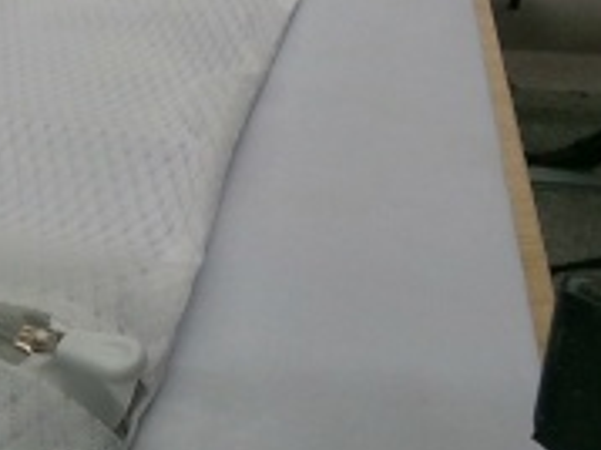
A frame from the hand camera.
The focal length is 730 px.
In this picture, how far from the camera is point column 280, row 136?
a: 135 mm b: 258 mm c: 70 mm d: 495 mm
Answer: b
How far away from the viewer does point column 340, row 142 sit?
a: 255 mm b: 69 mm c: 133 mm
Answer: a
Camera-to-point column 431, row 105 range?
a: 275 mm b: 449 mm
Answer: a
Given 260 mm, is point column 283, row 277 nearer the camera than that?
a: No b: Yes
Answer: b
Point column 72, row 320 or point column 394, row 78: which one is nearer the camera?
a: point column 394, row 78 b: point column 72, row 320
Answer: b
